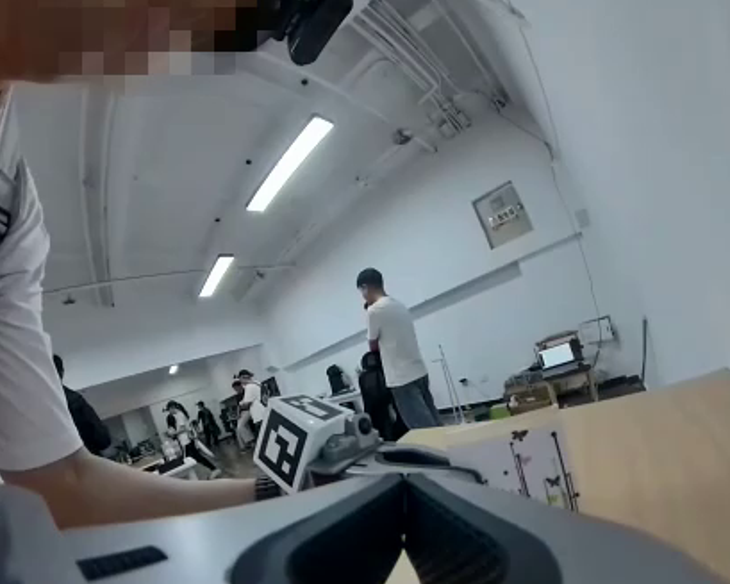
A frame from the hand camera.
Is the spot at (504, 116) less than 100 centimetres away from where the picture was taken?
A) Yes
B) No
B

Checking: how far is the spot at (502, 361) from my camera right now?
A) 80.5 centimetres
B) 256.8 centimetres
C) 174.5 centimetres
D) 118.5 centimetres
B

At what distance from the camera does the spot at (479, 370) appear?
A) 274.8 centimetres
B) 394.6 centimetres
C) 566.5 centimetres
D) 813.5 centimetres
A

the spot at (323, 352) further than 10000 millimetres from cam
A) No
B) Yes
A

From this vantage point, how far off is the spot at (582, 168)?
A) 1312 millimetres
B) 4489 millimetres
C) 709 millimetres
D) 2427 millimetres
A

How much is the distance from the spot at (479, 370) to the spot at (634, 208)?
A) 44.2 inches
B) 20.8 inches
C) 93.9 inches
C

